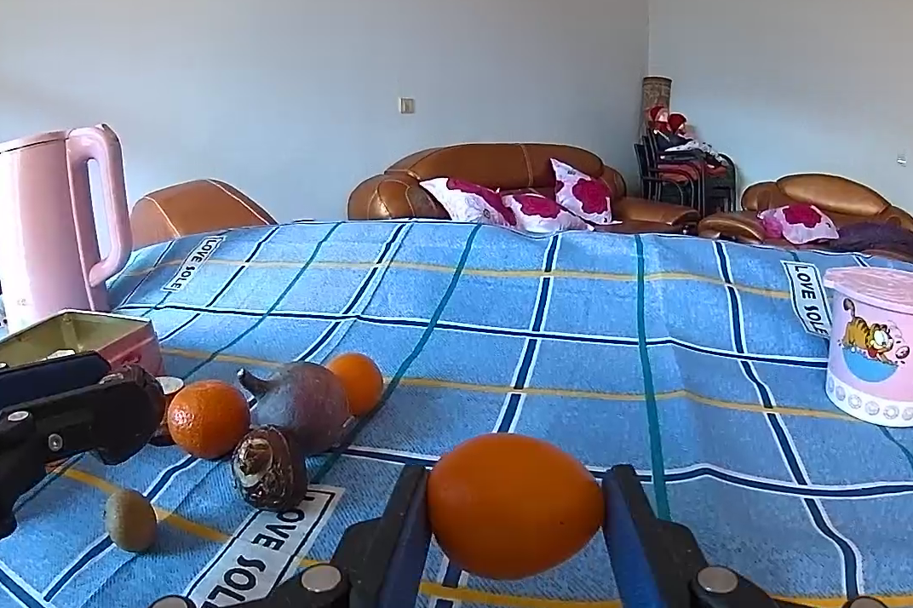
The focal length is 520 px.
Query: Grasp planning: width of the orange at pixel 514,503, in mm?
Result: Around 35 millimeters
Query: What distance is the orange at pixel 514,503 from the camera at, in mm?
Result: Around 104 millimeters
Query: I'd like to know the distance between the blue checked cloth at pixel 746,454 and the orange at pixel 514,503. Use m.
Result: Around 0.184 meters
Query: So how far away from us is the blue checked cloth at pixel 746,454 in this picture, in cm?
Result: Around 24.4 centimeters
